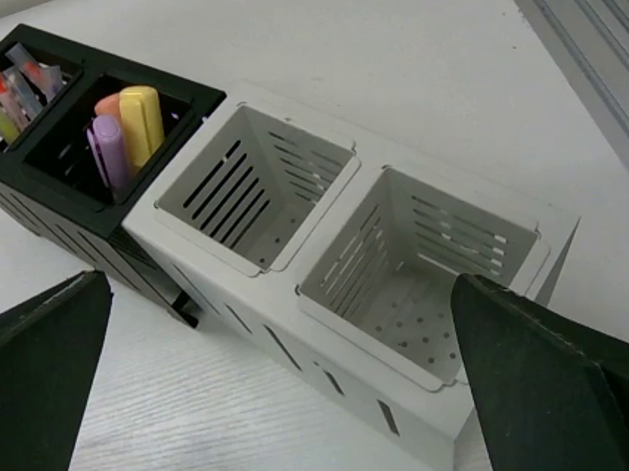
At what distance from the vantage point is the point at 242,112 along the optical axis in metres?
0.316

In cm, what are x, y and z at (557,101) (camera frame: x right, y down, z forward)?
(17.8, -9.9, 43.2)

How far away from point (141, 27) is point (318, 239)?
16.11 inches

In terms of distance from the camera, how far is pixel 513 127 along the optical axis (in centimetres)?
42.8

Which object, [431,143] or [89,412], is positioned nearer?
[89,412]

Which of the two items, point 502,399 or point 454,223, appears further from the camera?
point 454,223

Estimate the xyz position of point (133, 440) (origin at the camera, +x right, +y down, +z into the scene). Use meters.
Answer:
(-0.114, 0.129, 0.366)

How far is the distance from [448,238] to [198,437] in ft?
0.642

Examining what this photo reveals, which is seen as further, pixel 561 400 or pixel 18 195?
pixel 18 195

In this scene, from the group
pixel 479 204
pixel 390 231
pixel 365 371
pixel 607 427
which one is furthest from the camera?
pixel 390 231

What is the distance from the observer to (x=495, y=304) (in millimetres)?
123

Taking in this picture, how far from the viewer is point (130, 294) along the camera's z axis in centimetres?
41.8

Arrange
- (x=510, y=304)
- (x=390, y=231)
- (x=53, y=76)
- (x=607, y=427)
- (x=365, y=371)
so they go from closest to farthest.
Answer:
(x=607, y=427)
(x=510, y=304)
(x=365, y=371)
(x=390, y=231)
(x=53, y=76)

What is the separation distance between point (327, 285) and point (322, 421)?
4.49 inches

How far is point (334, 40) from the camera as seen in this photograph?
506mm

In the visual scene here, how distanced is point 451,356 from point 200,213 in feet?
0.530

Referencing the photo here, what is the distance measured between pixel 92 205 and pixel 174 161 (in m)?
0.049

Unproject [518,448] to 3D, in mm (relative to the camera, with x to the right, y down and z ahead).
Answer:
(38, 39, 112)

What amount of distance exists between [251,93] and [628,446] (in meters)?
0.270

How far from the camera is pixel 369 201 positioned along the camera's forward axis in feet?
0.903

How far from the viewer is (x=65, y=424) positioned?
12.1cm

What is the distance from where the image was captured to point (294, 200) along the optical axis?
0.387m

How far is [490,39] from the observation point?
47.5 cm
